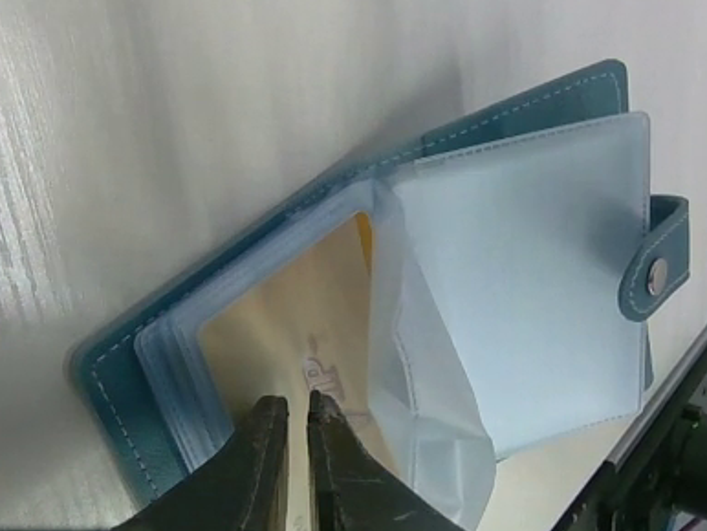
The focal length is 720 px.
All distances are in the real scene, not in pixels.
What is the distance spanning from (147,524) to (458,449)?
12.4cm

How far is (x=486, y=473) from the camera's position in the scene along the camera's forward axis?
19.5 centimetres

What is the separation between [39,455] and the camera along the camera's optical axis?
0.12 metres

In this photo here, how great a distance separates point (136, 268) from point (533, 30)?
16.1 cm

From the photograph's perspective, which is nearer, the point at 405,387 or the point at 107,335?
the point at 107,335

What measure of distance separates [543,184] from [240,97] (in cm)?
7.5

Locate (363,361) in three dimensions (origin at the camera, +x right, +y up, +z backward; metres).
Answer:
(0.002, -0.024, -0.174)

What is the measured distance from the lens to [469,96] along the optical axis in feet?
0.70

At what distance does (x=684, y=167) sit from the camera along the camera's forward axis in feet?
1.29

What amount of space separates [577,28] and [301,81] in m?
0.14

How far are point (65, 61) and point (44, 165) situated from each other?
0.056 feet

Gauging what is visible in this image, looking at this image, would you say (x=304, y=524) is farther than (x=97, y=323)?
Yes

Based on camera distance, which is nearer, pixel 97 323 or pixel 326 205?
pixel 97 323

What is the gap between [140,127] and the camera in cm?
12.8

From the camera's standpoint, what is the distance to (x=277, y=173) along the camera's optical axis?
0.16 m

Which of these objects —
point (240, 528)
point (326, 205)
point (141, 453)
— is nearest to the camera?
point (240, 528)

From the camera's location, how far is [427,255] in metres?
0.18

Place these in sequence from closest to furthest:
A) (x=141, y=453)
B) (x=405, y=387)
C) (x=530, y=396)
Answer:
(x=141, y=453) → (x=405, y=387) → (x=530, y=396)

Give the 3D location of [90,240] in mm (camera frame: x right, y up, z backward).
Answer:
(-46, 4, -123)

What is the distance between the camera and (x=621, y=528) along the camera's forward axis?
39.7cm

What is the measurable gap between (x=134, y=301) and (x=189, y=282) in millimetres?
12

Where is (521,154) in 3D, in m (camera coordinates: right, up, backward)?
(0.039, 0.025, -0.173)

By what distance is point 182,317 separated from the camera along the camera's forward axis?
13.2cm
